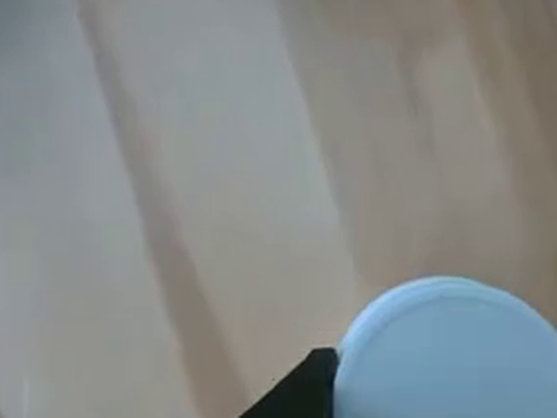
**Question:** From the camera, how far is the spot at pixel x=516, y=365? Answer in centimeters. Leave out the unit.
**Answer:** 8.5

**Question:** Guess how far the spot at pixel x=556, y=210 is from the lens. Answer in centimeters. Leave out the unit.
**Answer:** 15.6

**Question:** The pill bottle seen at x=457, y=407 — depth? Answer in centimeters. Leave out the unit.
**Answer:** 8.6

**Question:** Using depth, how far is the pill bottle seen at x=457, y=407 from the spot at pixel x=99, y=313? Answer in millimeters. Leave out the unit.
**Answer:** 100

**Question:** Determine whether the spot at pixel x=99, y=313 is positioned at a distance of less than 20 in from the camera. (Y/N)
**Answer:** Y

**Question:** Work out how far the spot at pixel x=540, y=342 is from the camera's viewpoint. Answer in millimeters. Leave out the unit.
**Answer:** 85

